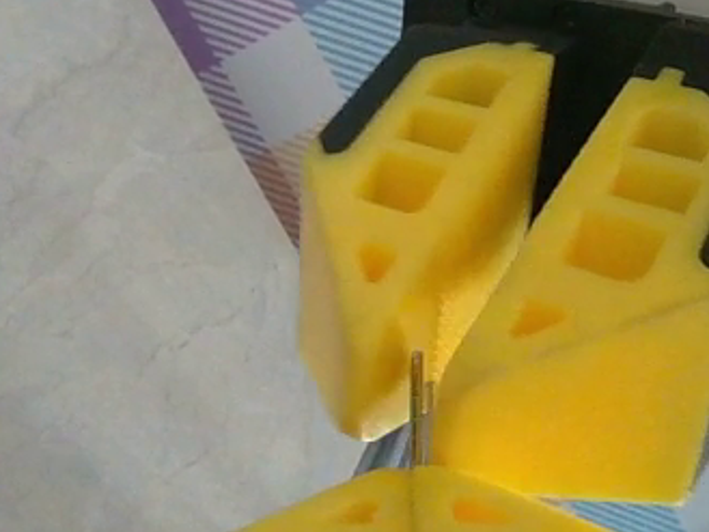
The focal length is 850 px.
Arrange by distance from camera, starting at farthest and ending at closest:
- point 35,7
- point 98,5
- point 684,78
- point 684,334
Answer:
point 98,5, point 35,7, point 684,78, point 684,334

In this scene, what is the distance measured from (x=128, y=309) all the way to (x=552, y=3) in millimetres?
419

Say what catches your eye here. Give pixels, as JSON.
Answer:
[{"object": "thin brass key", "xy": [421, 403]}]

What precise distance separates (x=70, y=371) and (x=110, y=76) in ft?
0.721

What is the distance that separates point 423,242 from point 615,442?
3.2 centimetres

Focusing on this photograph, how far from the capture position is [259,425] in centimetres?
59.0

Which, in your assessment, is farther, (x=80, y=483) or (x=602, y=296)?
(x=80, y=483)

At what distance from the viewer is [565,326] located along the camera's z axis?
0.092 m

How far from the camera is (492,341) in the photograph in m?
0.092

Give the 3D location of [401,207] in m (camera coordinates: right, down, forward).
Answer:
(0.007, -0.008, 0.116)

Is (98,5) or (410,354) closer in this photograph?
(410,354)

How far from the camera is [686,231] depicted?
99mm

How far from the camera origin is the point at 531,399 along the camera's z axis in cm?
9.1

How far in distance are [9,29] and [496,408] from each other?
1.656 feet

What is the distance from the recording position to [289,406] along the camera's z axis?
628 mm

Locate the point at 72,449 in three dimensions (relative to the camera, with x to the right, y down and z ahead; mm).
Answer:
(-144, 93, 451)

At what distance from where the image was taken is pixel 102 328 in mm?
496

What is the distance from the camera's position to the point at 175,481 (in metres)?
0.505
